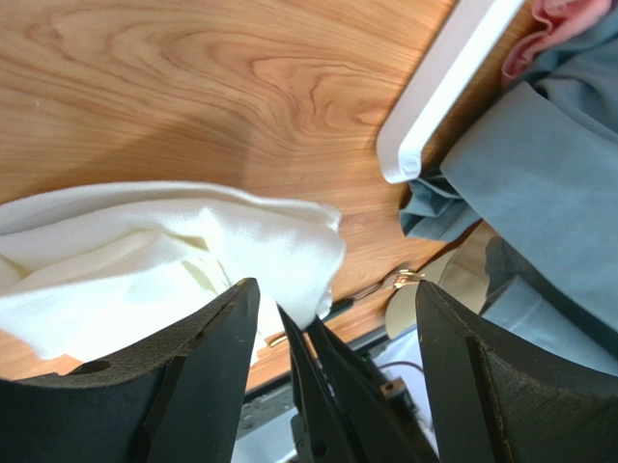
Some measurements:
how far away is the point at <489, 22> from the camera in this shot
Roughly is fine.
0.22 m.

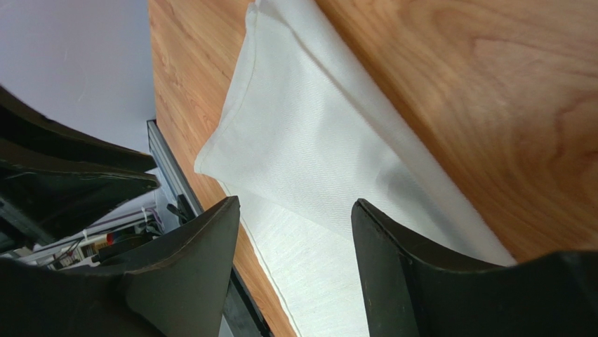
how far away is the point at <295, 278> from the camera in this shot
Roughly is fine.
0.28 m.

